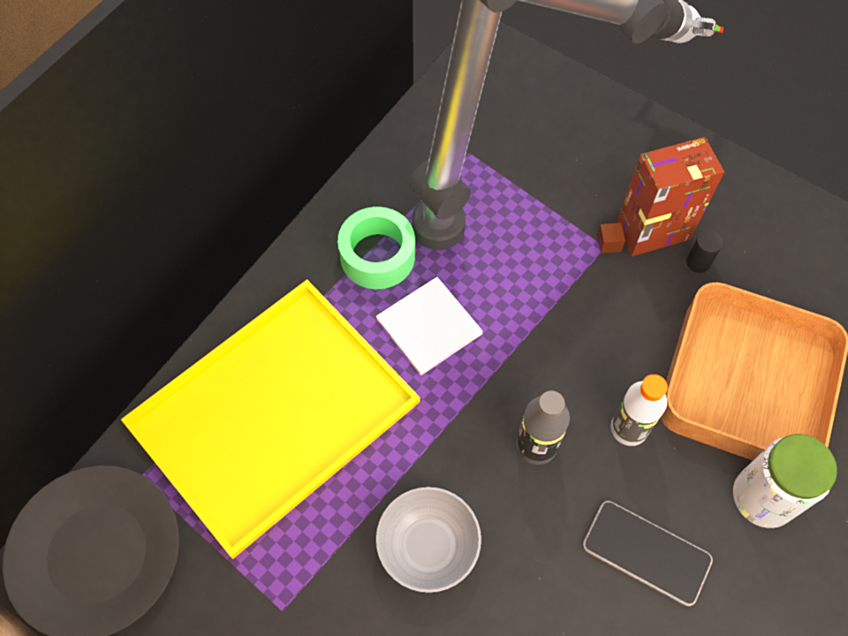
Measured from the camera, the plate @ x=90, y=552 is 3.9ft away.
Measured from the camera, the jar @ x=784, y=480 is 3.6ft away.
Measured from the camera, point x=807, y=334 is 4.4ft away.
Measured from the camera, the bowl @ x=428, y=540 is 3.9ft away.
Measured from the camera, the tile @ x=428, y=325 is 4.4ft away.
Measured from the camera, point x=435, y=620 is 3.8ft away.
